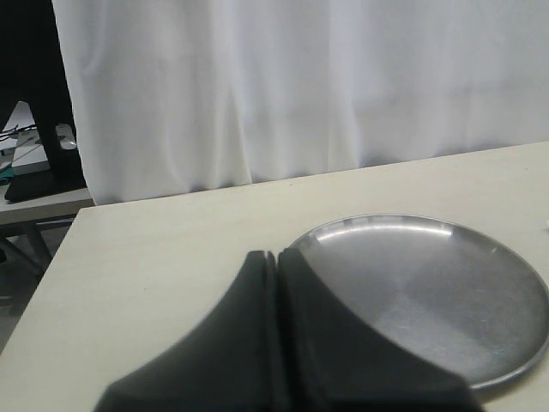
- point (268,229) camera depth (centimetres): 56.3
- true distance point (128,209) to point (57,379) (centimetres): 31.9
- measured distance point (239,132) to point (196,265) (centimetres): 23.4
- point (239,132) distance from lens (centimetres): 64.9
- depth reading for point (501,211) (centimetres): 56.1
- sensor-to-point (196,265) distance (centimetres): 50.2
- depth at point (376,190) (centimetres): 64.2
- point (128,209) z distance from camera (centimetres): 65.3
